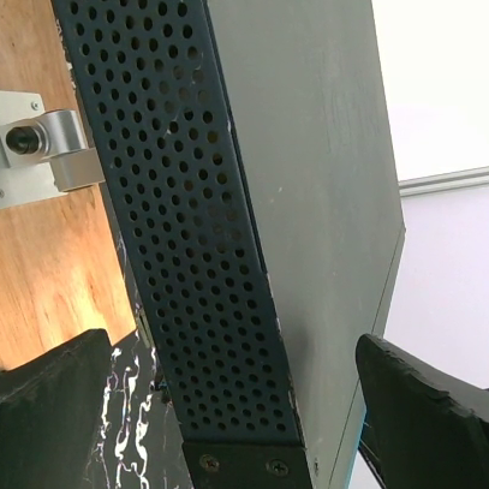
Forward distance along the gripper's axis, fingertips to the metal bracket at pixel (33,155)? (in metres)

0.259 metres

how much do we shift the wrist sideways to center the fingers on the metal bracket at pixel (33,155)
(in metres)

Left 0.176 metres

